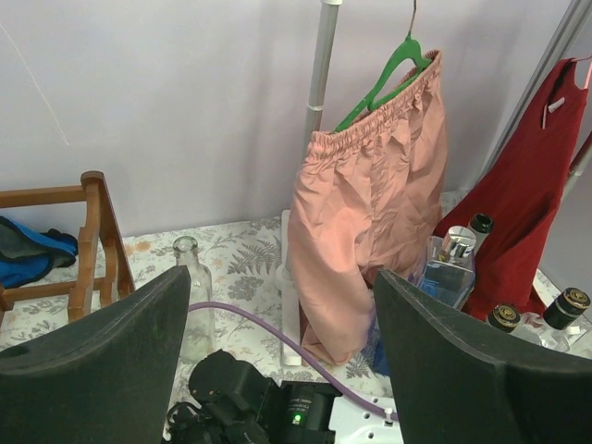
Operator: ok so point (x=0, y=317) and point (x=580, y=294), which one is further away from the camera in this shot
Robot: Point (x=0, y=317)
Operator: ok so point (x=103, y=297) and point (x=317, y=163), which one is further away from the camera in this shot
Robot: Point (x=103, y=297)
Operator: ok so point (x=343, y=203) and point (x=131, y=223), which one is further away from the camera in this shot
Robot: Point (x=131, y=223)
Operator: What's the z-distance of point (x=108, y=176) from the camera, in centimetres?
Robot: 72 cm
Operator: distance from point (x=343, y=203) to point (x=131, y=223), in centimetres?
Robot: 49 cm
